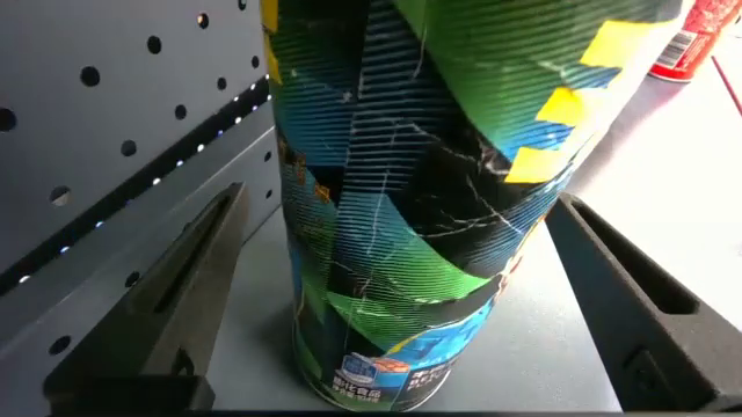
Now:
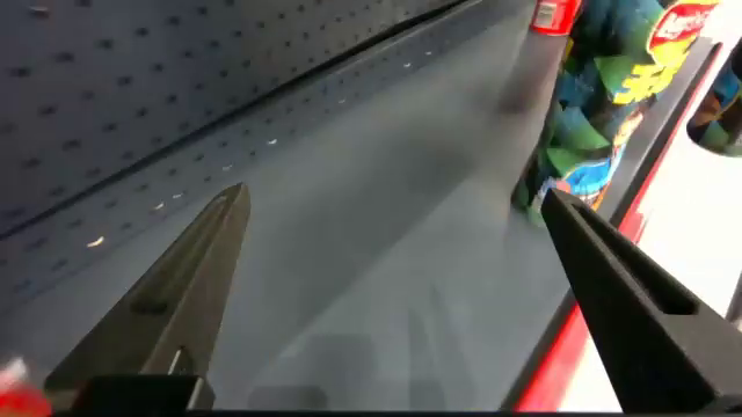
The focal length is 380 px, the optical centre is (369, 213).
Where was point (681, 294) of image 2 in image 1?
on the gripper
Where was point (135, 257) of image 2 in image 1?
out of view
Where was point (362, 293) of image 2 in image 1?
out of view
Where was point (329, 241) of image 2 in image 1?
out of view
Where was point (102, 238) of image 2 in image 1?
out of view
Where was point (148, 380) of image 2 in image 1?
on the gripper
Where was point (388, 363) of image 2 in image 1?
out of view
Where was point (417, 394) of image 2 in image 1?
out of view
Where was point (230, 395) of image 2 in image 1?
out of view
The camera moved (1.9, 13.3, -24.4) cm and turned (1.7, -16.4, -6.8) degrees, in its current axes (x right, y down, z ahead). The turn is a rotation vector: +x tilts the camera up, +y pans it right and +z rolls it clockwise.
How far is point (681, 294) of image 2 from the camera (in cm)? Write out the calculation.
Match in image 1: it moves with the camera, so can't triangulate
Depth by eye ≈ 8.2 cm
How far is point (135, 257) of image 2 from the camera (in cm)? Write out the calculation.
Match in image 1: out of view, so can't triangulate
Depth by eye ≈ 30.3 cm
